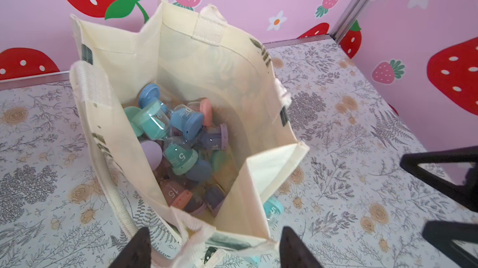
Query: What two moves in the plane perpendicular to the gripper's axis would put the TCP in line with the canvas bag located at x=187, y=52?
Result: Left 4.4 centimetres, up 1.1 centimetres.
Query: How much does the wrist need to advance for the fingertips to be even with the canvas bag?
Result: Approximately 25.4 centimetres.
